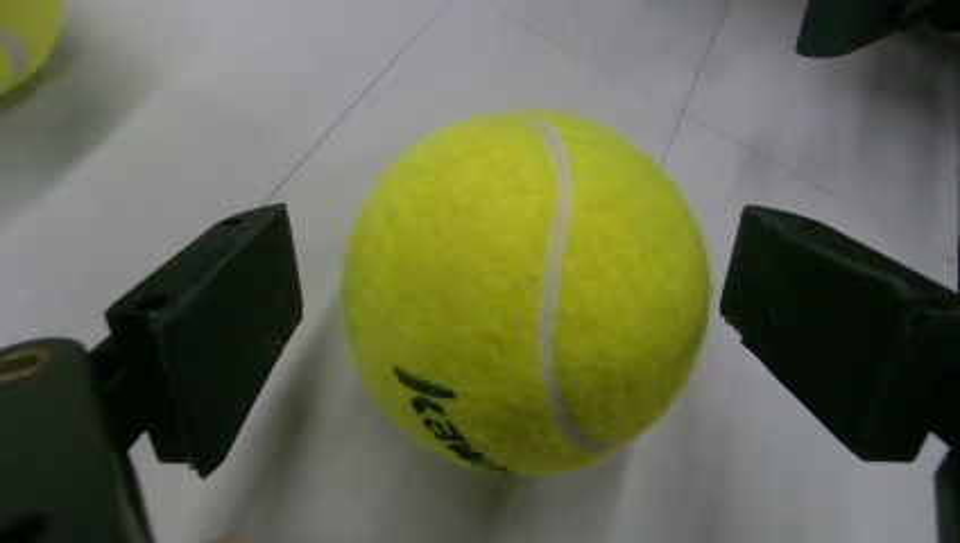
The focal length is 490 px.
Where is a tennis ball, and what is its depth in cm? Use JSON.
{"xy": [528, 279], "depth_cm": 6.4}
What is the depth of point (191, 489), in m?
0.10
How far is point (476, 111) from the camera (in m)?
0.15
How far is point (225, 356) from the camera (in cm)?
7.3
